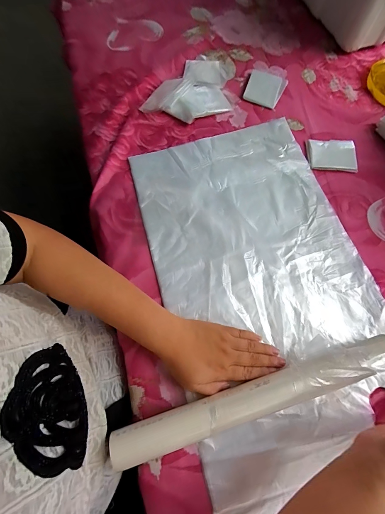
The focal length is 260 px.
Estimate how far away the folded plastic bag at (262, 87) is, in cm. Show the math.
Endpoints: (247, 82), (281, 95)
Real span ≈ 7.4 cm
Apparent span = sqrt((281 - 247)^2 + (95 - 82)^2) = 36 px
Depth = focal length * real span / apparent span = 260 * 7.4 / 36 = 53.4 cm
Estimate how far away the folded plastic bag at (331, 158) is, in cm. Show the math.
Endpoints: (306, 155), (356, 156)
Real span ≈ 9.0 cm
Apparent span = sqrt((356 - 306)^2 + (156 - 155)^2) = 50 px
Depth = focal length * real span / apparent span = 260 * 9.0 / 50 = 46.8 cm
